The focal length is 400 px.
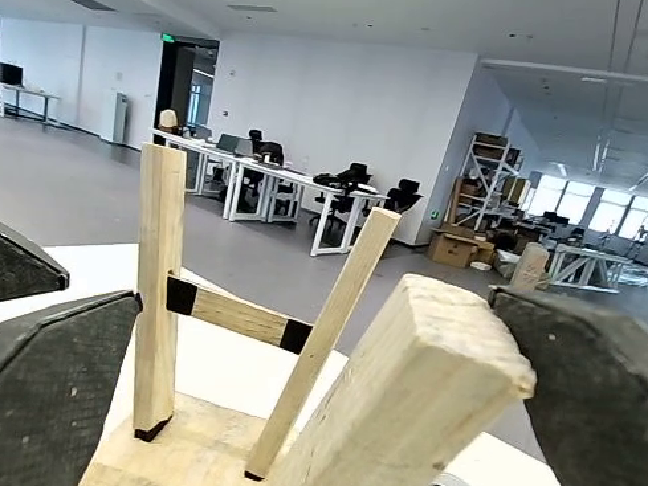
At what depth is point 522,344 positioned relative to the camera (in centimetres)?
7.4

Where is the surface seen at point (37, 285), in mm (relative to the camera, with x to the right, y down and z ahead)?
(-121, 18, 167)

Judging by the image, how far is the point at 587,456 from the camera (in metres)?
0.064

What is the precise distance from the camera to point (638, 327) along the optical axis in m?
0.064

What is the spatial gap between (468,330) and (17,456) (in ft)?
0.248

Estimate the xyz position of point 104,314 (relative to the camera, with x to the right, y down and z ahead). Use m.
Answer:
(-0.045, 0.015, 0.080)

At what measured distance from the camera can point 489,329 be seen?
7.9 centimetres

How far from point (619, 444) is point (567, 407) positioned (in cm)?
1.1

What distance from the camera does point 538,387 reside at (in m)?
0.072

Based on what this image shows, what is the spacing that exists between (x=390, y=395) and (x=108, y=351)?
59 millimetres

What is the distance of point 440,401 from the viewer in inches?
2.95

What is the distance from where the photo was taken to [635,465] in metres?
0.053

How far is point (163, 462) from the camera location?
243 mm

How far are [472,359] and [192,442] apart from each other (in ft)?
0.857

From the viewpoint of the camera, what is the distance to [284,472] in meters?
0.120

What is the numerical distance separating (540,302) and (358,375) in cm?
4.6

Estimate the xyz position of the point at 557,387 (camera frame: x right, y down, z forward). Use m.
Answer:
(0.039, 0.024, 0.067)
